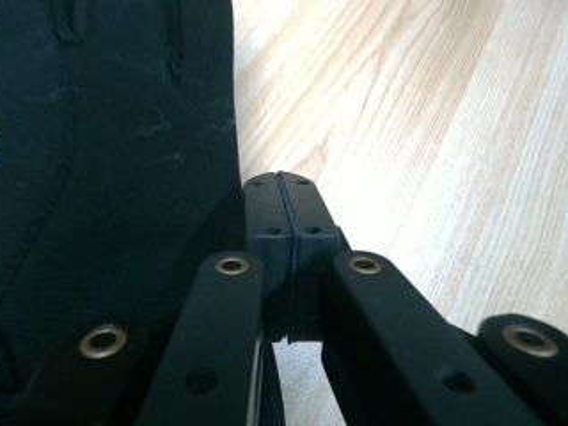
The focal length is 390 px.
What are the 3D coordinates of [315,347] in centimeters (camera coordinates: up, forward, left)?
(-4.1, 12.0, -0.9)

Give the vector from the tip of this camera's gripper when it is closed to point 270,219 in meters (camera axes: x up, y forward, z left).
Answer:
(-0.006, -0.019, -0.002)

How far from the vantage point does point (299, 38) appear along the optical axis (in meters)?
0.15

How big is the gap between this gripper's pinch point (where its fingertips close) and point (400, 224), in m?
0.06

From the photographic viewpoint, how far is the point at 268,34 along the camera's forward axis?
14.6cm

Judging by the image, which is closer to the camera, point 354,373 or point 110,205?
point 354,373

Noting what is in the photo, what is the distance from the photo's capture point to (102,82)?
10.6 centimetres

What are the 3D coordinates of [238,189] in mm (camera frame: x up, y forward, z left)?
(7, 109, 13)

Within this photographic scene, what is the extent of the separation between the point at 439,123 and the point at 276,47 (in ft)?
0.23

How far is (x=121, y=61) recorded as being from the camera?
0.11 meters

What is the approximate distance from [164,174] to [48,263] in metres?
0.04

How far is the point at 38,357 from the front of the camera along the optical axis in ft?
0.28

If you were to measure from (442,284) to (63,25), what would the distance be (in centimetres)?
14.7

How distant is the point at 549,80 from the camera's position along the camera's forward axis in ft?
0.59

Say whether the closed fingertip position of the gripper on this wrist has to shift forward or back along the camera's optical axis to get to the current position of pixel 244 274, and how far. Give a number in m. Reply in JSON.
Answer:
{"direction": "back", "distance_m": 0.034}

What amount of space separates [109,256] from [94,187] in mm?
19

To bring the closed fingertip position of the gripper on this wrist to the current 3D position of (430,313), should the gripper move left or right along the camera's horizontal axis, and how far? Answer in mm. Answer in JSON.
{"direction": "right", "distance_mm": 28}

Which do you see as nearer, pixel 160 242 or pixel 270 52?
pixel 160 242

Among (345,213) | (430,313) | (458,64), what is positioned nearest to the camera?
(430,313)

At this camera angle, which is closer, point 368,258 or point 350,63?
point 368,258

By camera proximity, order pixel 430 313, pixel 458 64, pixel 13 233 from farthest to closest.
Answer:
pixel 458 64, pixel 13 233, pixel 430 313

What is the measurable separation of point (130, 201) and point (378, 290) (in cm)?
6.7

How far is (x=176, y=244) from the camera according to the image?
100mm

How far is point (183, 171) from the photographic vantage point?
10.6 cm

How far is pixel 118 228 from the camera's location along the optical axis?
9.7cm

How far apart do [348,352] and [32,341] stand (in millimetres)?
72

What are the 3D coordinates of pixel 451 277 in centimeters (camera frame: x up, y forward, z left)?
(-2.3, 14.0, -5.8)
